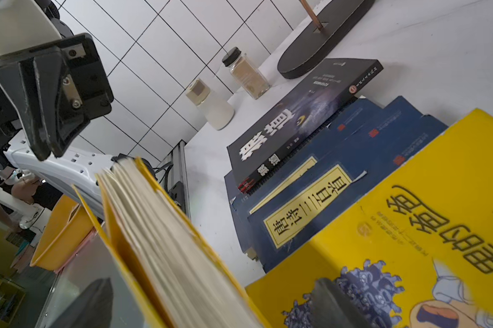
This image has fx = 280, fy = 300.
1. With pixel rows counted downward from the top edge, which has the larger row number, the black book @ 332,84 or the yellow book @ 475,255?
the yellow book
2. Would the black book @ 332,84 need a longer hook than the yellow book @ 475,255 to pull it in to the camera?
yes
